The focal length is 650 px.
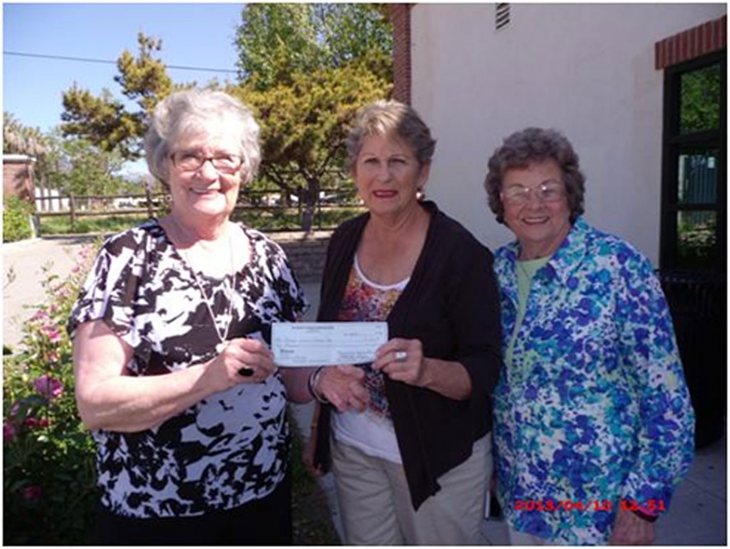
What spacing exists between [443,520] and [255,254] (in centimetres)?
108

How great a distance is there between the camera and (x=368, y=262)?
223 centimetres

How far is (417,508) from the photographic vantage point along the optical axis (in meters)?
2.09

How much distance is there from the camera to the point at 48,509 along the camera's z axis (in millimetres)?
3000

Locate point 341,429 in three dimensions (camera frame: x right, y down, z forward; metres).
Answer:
(-0.08, 0.55, 2.29)

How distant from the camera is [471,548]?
7.18 ft

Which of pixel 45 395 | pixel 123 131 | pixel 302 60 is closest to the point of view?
pixel 45 395

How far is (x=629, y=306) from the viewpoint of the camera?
1906 millimetres

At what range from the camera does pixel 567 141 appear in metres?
2.14

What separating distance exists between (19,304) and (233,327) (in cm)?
1035

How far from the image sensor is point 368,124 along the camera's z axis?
7.14 ft

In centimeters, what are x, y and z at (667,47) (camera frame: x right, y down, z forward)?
(263, -197, 565)

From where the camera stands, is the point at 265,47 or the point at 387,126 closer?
the point at 387,126

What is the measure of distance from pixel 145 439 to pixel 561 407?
4.06 ft

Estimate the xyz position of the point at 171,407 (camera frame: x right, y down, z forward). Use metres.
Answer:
(-0.52, 0.36, 1.75)

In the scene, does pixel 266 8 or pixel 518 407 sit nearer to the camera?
pixel 518 407

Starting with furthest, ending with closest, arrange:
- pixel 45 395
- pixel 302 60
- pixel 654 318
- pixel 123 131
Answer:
pixel 302 60, pixel 123 131, pixel 45 395, pixel 654 318

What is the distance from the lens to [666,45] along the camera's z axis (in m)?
5.68

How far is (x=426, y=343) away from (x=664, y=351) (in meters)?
0.69

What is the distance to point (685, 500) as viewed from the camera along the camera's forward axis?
389 centimetres

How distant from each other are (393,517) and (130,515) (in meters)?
0.89

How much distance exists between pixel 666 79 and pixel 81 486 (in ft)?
18.3
